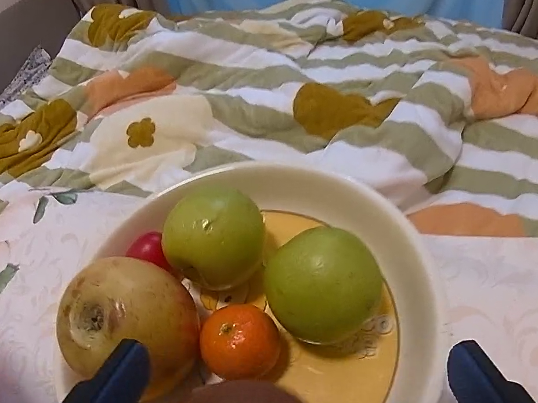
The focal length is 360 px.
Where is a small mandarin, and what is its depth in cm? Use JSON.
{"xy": [241, 341], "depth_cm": 14.8}
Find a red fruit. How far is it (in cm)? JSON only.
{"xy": [148, 249], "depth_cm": 19.1}
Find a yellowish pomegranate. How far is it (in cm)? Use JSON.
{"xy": [127, 318], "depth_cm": 13.0}
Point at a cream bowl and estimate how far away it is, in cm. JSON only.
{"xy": [418, 265], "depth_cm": 16.2}
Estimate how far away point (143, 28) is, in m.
0.755
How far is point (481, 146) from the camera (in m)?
0.529
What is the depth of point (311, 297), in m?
0.144
